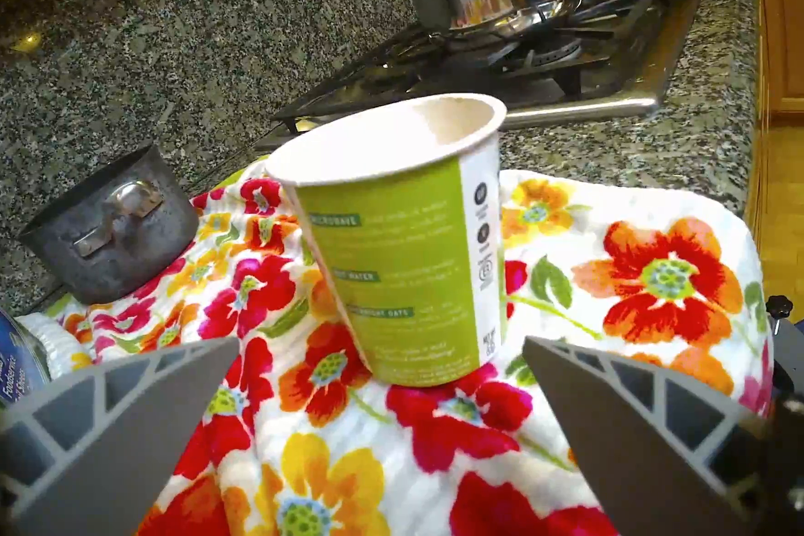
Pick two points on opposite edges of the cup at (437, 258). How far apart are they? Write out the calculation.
True size ≈ 11.6 cm
Opposite edges: (373, 108), (482, 364)
Size in pixels = √((482 - 373)² + (364 - 108)²) = 278 px
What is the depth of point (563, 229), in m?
0.22
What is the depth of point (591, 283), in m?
0.19
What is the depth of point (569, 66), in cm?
33.4
